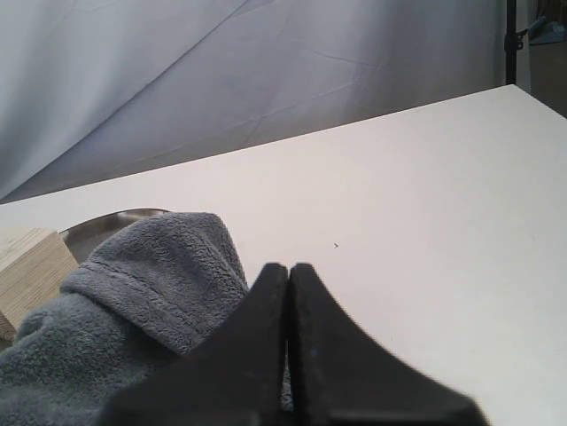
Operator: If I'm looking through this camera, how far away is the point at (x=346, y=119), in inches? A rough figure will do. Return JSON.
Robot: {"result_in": 30}
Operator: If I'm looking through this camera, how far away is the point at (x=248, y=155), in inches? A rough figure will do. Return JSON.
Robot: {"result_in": 23}
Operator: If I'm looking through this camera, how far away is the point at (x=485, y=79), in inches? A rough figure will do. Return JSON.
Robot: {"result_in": 29}
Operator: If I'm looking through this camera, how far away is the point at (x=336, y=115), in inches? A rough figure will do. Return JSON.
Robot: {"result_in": 30}
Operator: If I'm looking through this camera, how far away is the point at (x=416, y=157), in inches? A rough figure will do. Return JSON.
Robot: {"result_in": 18}
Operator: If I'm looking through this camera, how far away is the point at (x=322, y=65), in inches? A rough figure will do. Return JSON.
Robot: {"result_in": 28}
